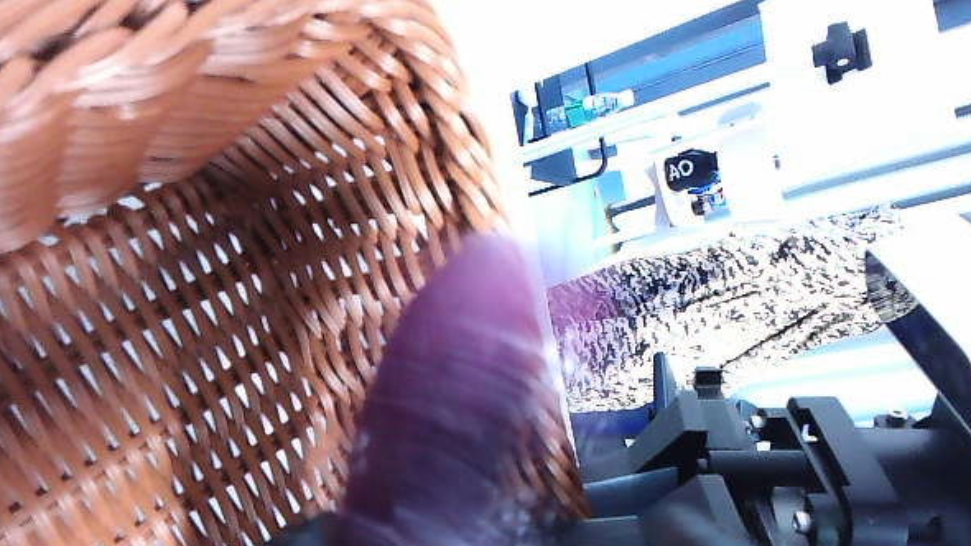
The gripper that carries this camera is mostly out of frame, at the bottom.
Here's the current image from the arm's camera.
For alignment with the eggplant at (435, 482), how much vertical motion in the tool frame does the gripper need?
The up/down move of the end effector in its own frame that lines it up with the eggplant at (435, 482) is 3 mm up.

What forward distance along the tool axis separates the fingertips from the eggplant at (435, 482)?
The along-axis distance from the fingertips to the eggplant at (435, 482) works out to 13 mm.

How far do the fingertips need to slide left or right to match up with the eggplant at (435, 482)?
The off-center distance of the eggplant at (435, 482) from the gripper centerline is 12 mm left.

